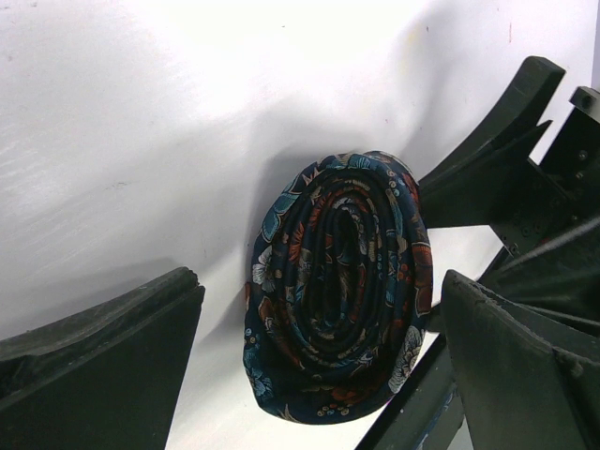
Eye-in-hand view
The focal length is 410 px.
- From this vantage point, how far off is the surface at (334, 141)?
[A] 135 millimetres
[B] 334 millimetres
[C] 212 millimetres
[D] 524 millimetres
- C
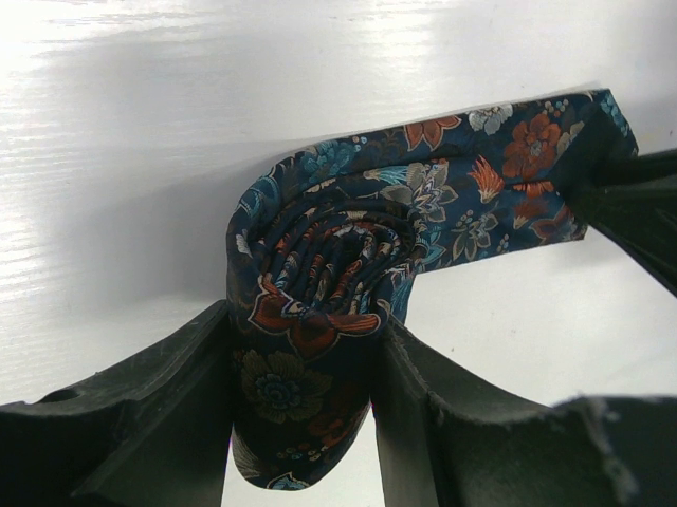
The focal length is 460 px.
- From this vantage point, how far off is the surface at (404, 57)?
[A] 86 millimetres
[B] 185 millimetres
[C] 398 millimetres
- B
